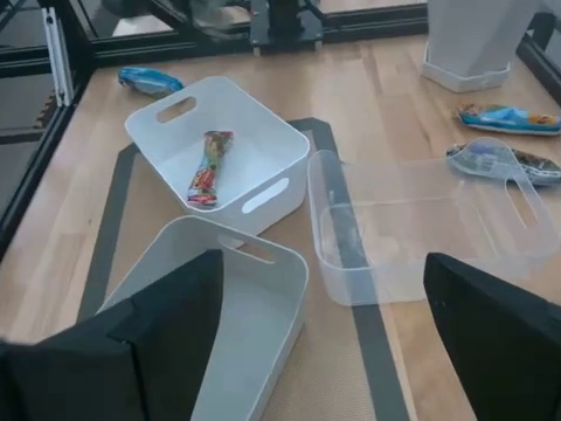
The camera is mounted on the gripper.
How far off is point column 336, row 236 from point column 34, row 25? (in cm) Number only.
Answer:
341.7
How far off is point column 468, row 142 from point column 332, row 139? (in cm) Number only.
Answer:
17.4
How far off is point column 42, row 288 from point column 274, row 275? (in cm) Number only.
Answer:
25.9
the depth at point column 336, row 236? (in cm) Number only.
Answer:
41.1
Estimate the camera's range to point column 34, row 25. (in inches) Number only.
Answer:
112.6
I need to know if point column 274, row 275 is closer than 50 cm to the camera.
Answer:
Yep
